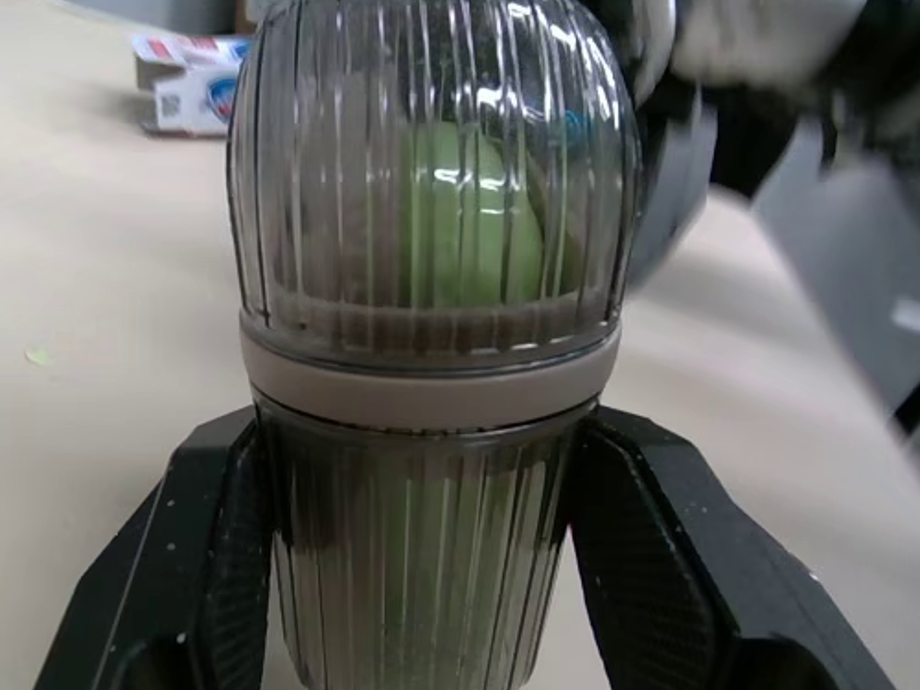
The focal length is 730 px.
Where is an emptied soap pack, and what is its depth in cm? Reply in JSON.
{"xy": [188, 74], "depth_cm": 34.6}
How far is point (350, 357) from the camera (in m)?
0.071
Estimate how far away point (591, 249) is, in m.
0.071
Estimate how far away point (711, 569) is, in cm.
6.0
